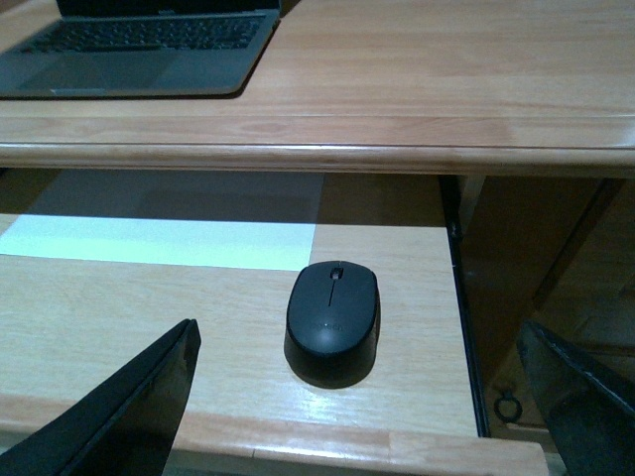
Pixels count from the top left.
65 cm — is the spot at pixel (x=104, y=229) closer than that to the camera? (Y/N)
Y
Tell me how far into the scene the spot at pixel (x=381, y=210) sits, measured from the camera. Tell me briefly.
Around 35.7 cm.
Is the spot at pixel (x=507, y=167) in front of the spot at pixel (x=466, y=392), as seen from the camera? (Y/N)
N
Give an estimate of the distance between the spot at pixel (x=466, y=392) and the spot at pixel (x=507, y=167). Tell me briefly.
Best guess: 15.9 cm.
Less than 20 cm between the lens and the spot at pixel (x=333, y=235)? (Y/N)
N
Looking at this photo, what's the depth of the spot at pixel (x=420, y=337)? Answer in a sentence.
That's 26.9 cm.
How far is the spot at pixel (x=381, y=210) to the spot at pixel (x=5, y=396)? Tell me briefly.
About 30.4 cm apart.
